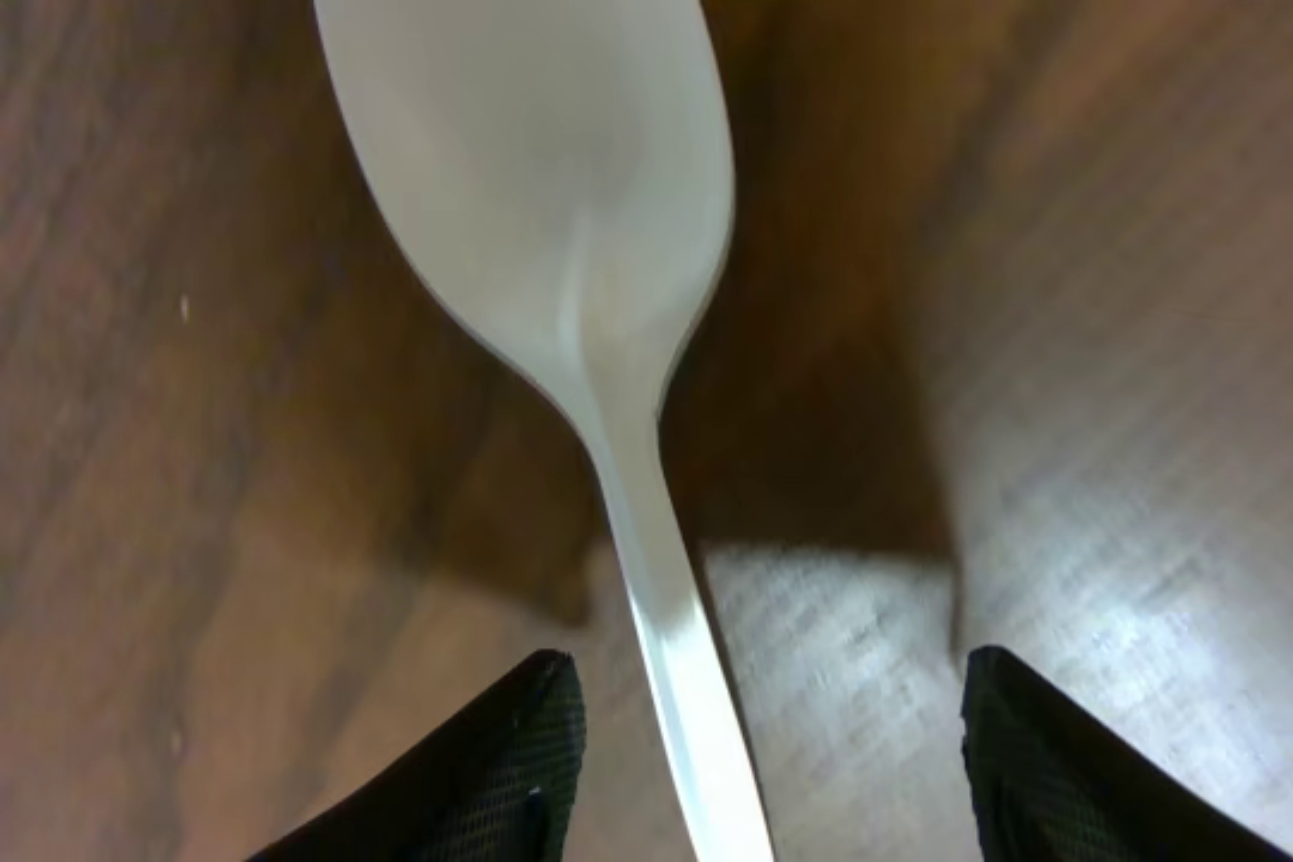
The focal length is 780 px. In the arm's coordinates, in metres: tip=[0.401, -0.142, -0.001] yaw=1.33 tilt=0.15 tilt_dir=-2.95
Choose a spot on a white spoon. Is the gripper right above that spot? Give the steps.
White spoon: pixel (535, 106)
Going straight down, the gripper lands at: (763, 659)
Error right in the image ≈ -0.024 m
Error up in the image ≈ 0.069 m
Image right, in the arm's axes = (cos(yaw), sin(yaw)) = (cos(1.33), sin(1.33)) = (0.238, 0.971)
Image up, in the arm's axes = (-sin(yaw), cos(yaw)) = (-0.971, 0.238)
Move = error right · image right + error up · image up = -0.024 · (0.238, 0.971) + 0.069 · (-0.971, 0.238) = (-0.073, -0.007) m
Target = tip + move = (0.401, -0.142) + (-0.073, -0.007) = (0.328, -0.149) m
Distance to move = √((-0.073)² + (-0.007)²) = 0.073 m
Lined up (within 0.02 m)? 0.073 ≥ 0.02, so no
